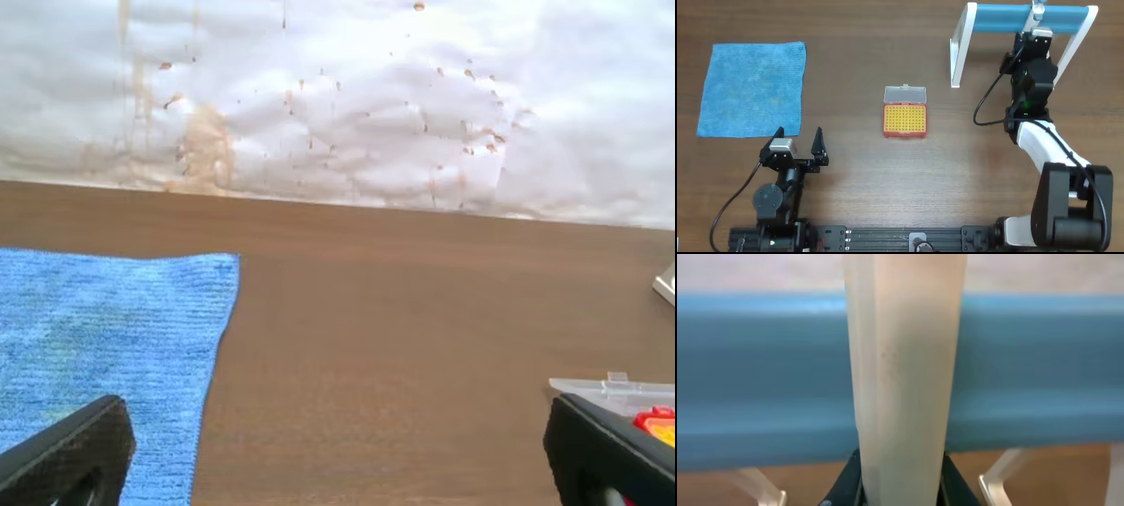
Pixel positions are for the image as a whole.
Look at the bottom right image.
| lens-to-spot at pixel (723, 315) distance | 9 centimeters |
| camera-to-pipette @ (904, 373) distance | 6 centimeters |
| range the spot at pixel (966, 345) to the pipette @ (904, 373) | 6 centimeters |
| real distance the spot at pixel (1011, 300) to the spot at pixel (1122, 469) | 41 centimeters |
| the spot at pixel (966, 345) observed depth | 10 centimeters |
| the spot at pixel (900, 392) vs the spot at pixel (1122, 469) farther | the spot at pixel (1122, 469) |
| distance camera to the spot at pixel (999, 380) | 11 centimeters |
